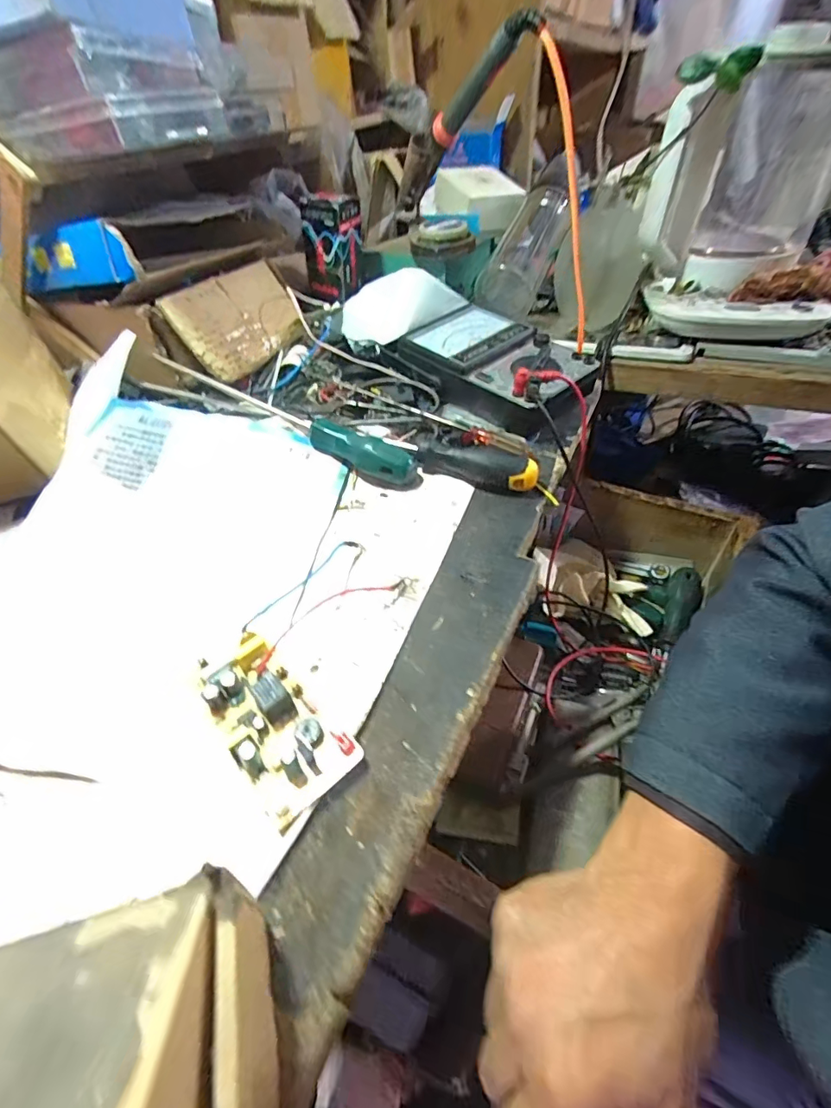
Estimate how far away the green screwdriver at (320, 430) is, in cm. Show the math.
Edge pixels: (154, 356), (414, 449)
Physical span across the line of sight ≈ 24.1 cm
Span in pixels = √((414 − 154)² + (449 − 356)²) = 276 px
Focal length ≈ 490 px
Depth = focal length × physical span ÷ span in pixels = 490 × 24.1 ÷ 276 = 42.8 cm
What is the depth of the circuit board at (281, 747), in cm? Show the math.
Edge pixels: (205, 663), (324, 796)
Physical span across the line of sight ≈ 9.2 cm
Span in pixels = √((324 − 205)² + (796 − 663)²) = 178 px
Depth = focal length × physical span ÷ span in pixels = 490 × 9.2 ÷ 178 = 25.3 cm
